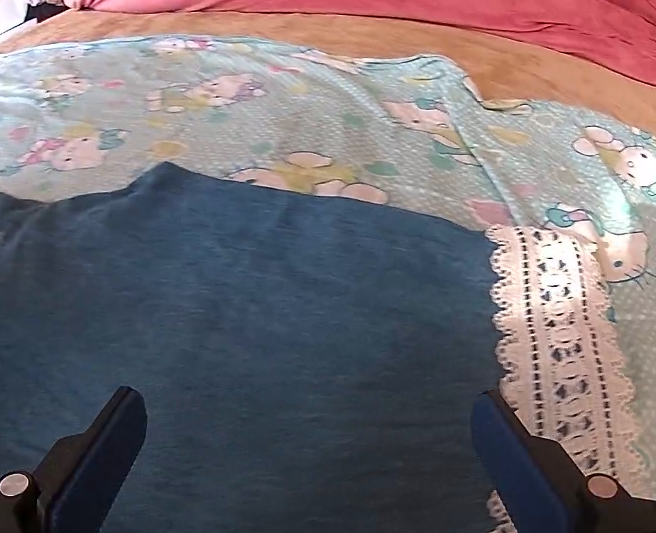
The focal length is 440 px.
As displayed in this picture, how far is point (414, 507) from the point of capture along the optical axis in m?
0.145

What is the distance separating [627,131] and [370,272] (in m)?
0.374

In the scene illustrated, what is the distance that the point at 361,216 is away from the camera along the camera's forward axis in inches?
10.20

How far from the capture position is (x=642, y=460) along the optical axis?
0.152m

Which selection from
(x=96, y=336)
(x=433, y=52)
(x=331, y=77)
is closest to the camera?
(x=96, y=336)

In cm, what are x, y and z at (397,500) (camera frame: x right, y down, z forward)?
(2.7, 8.8, 14.7)

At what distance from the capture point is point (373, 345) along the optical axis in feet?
0.647

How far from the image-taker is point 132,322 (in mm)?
203

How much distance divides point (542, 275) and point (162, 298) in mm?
203

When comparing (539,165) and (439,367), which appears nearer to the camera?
(439,367)

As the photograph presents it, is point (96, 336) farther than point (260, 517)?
Yes

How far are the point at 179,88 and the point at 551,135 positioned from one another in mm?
388

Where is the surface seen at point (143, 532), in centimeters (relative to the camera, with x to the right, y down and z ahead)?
(-7.1, 10.4, 13.5)

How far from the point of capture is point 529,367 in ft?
0.601

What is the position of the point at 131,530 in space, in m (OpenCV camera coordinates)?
(-0.076, 0.104, 0.135)

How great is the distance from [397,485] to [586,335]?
0.379 feet

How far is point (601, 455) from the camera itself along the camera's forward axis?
138 mm

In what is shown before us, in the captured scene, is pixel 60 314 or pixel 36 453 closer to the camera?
pixel 36 453

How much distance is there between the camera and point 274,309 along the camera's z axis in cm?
21.1

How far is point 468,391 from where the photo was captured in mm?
180

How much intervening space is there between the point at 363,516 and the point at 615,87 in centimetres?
71.1

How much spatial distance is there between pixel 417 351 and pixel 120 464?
5.51 inches

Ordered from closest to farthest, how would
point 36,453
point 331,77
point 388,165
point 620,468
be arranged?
1. point 620,468
2. point 36,453
3. point 388,165
4. point 331,77
